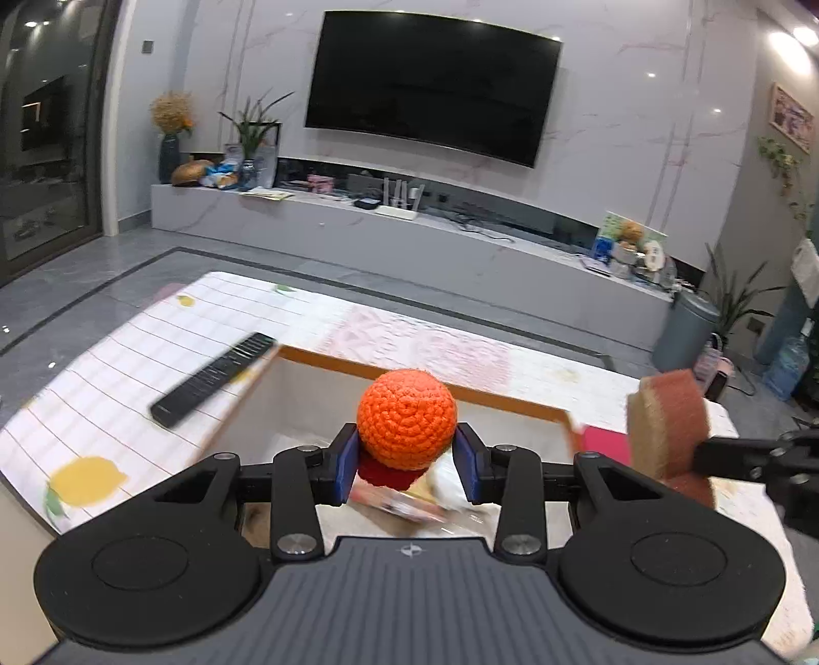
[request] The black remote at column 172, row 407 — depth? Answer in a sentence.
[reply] The black remote at column 172, row 407 appears at a camera distance of 37.6cm.
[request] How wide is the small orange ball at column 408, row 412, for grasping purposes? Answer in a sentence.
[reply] The width of the small orange ball at column 408, row 412 is 3.8cm.
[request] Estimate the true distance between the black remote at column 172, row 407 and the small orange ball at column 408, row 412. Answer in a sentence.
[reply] The black remote at column 172, row 407 and the small orange ball at column 408, row 412 are 36.9cm apart.
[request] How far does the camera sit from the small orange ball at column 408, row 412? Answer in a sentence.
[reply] The range from the camera to the small orange ball at column 408, row 412 is 13.3cm.
